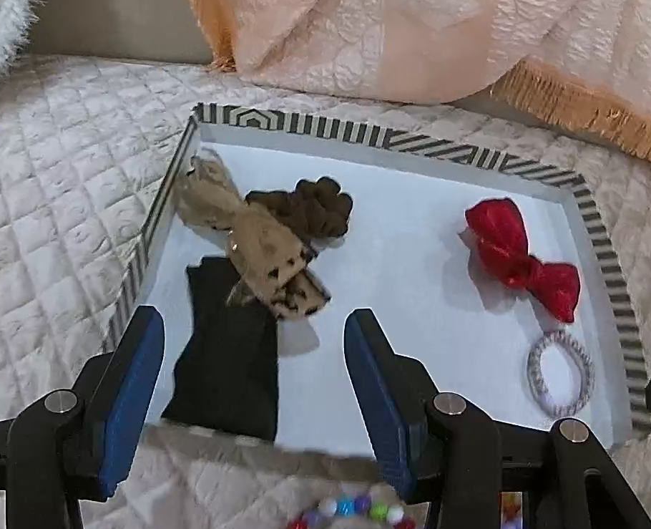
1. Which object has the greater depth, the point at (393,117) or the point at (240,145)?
Looks like the point at (393,117).
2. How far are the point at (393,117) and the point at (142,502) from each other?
358 millimeters
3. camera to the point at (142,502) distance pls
183 millimeters.
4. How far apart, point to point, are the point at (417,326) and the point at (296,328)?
Roughly 74 millimeters.
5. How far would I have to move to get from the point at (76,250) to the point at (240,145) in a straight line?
Somewhere around 145 millimeters.
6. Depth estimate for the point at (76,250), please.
The depth is 257 millimeters.
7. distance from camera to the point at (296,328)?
It's 252 millimeters away.
